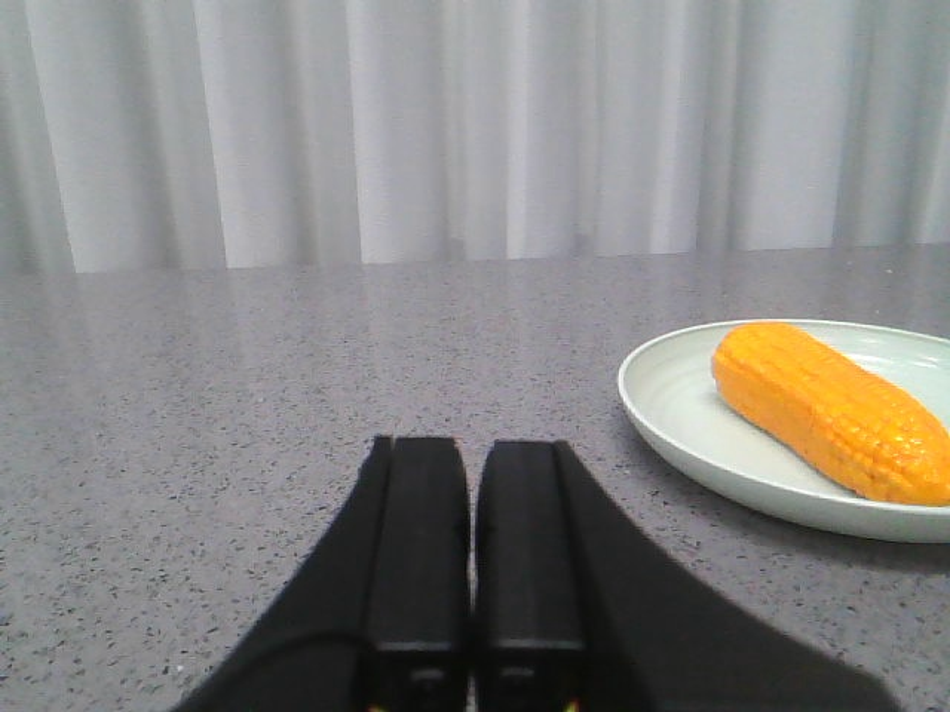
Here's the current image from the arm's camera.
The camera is 166 mm above the table.
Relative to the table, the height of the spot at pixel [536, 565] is 112 mm.
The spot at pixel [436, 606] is 115 mm above the table.
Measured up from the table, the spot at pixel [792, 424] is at 21 mm.
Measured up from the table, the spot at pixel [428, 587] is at 115 mm.
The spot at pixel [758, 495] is 21 mm above the table.
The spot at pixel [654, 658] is 118 mm above the table.
